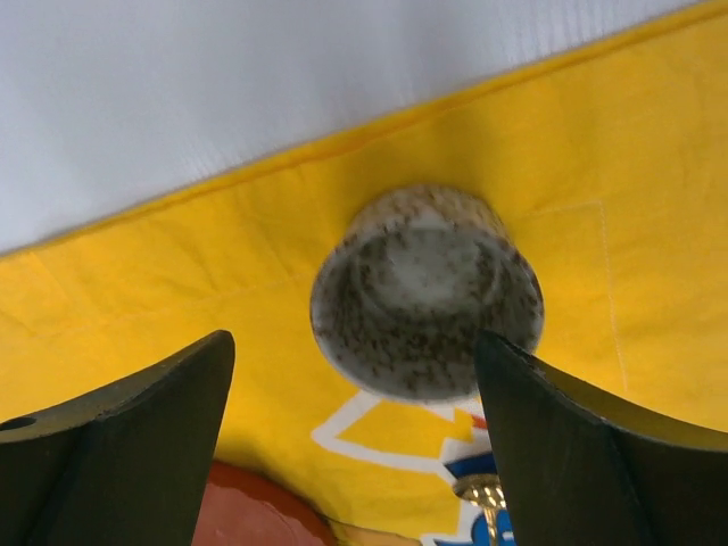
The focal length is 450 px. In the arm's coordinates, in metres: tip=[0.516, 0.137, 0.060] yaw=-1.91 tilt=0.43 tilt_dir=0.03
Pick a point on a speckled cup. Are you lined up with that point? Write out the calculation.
Speckled cup: at (425, 270)
Spot straight below the gripper: (358, 317)
Offset right in the picture: about 0.023 m
Offset up in the picture: about 0.013 m
Picture right, in the arm's axes = (cos(yaw), sin(yaw)) = (cos(-1.91), sin(-1.91)) = (-0.333, -0.943)
Picture up, in the arm's axes = (-sin(yaw), cos(yaw)) = (0.943, -0.333)
Move = offset right * picture right + offset up * picture up = 0.023 * (-0.333, -0.943) + 0.013 * (0.943, -0.333) = (0.005, -0.026) m
Target = tip + move = (0.516, 0.137) + (0.005, -0.026) = (0.521, 0.111) m
Distance to move = sqrt(0.005^2 + (-0.026)^2) = 0.026 m
Lined up (within 0.02 m)? 0.026 >= 0.02, so no
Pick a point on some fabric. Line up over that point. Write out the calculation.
Fabric: at (593, 147)
Spot straight below the gripper: (358, 317)
Offset right in the picture: about 0.071 m
Offset up in the picture: about 0.060 m
Picture right, in the arm's axes = (cos(yaw), sin(yaw)) = (cos(-1.91), sin(-1.91)) = (-0.333, -0.943)
Picture up, in the arm's axes = (-sin(yaw), cos(yaw)) = (0.943, -0.333)
Move = offset right * picture right + offset up * picture up = 0.071 * (-0.333, -0.943) + 0.060 * (0.943, -0.333) = (0.033, -0.087) m
Target = tip + move = (0.516, 0.137) + (0.033, -0.087) = (0.549, 0.050) m
Distance to move = sqrt(0.033^2 + (-0.087)^2) = 0.093 m
Already lined up (within 0.02 m)? 0.093 >= 0.02, so no
